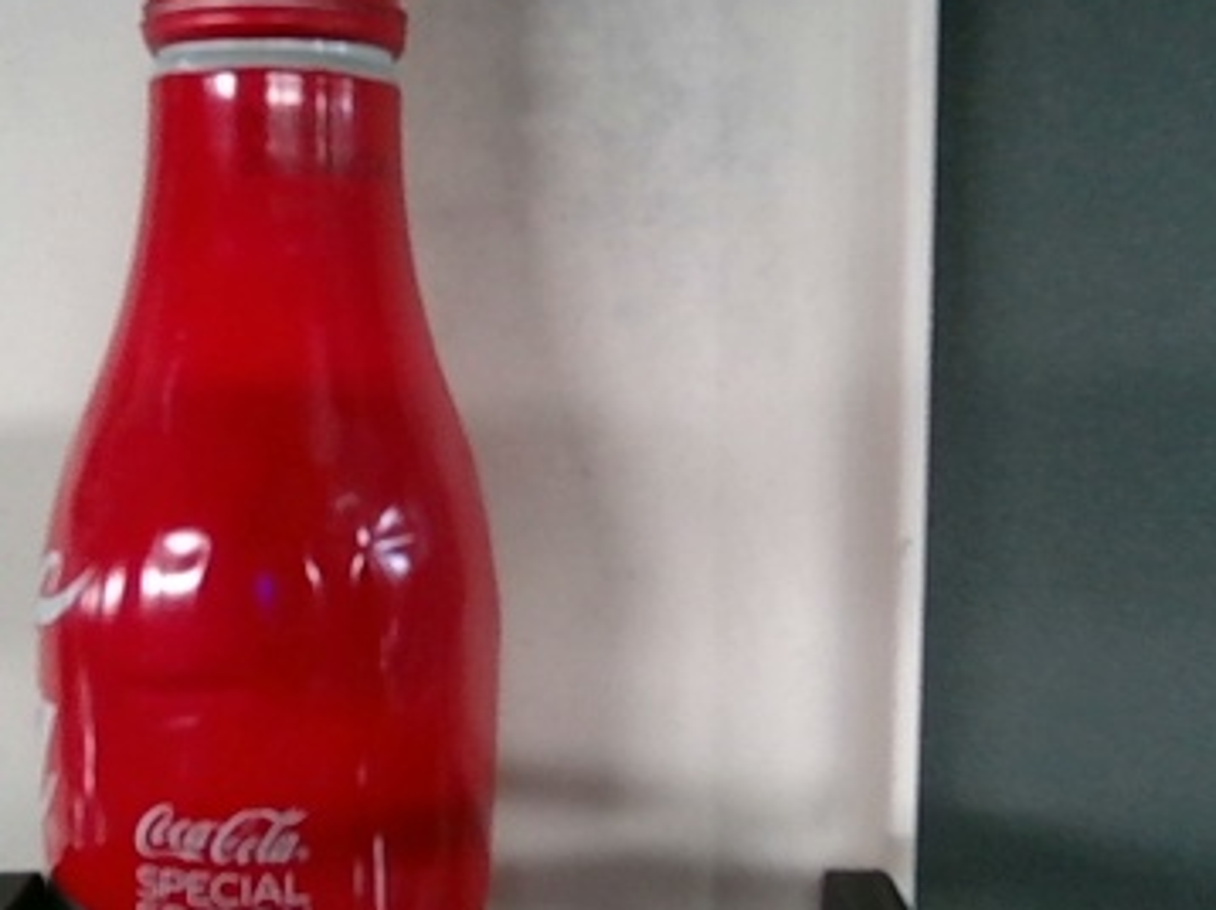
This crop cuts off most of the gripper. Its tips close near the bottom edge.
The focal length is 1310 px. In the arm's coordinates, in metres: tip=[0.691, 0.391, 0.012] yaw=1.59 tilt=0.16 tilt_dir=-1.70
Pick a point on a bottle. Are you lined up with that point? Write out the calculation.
Bottle: pixel (266, 599)
Going straight down, the gripper lands at: (422, 896)
Offset right in the picture ≈ -0.008 m
Offset up in the picture ≈ 0.041 m
Picture right, in the arm's axes = (cos(yaw), sin(yaw)) = (cos(1.59), sin(1.59)) = (-0.019, 1.000)
Picture up, in the arm's axes = (-sin(yaw), cos(yaw)) = (-1.000, -0.019)
Move = offset right * picture right + offset up * picture up = -0.008 * (-0.019, 1.000) + 0.041 * (-1.000, -0.019) = (-0.041, -0.009) m
Target = tip + move = (0.691, 0.391) + (-0.041, -0.009) = (0.650, 0.382) m
Distance to move = sqrt((-0.041)^2 + (-0.009)^2) = 0.042 m
Lined up (within 0.02 m)? 0.042 >= 0.02, so no
